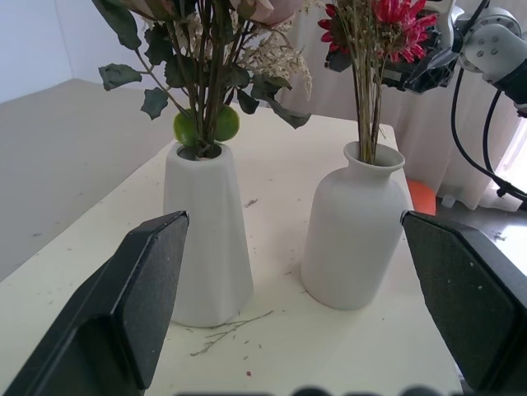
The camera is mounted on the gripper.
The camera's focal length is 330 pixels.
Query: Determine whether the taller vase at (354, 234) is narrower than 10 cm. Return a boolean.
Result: true
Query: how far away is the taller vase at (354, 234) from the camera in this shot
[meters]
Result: 0.25
